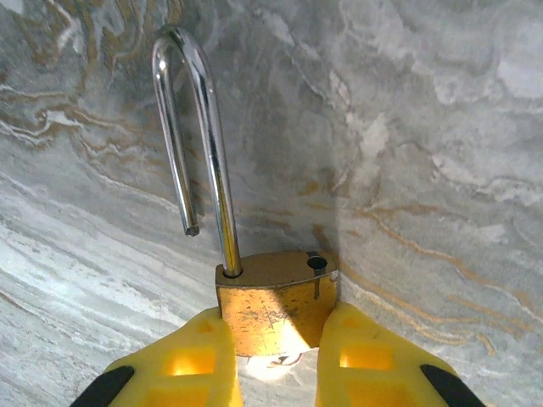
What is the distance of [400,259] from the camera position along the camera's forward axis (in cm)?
8.6

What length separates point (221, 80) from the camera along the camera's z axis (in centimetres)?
7.8

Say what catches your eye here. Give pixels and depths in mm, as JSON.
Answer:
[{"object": "padlock", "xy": [273, 298], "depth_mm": 79}, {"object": "marbled table", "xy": [441, 153], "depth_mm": 73}]

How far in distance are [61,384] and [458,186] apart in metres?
0.178

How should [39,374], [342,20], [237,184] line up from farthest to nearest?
[39,374], [237,184], [342,20]

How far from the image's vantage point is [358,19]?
67 mm

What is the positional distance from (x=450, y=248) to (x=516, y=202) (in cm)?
1.8

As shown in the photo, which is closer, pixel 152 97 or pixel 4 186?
pixel 152 97

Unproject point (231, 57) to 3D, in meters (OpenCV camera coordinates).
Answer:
(-0.009, -0.034, 0.076)

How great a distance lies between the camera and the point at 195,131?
85 mm

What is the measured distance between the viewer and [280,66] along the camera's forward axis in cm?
7.4

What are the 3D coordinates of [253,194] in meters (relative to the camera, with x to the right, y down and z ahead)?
(-0.005, -0.002, 0.088)

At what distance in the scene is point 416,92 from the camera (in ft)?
0.229

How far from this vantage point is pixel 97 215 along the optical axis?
0.104 m

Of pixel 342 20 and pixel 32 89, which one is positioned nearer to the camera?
pixel 342 20

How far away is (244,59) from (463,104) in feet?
0.158

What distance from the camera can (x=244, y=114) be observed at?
8.0cm

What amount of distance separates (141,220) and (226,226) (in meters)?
0.036
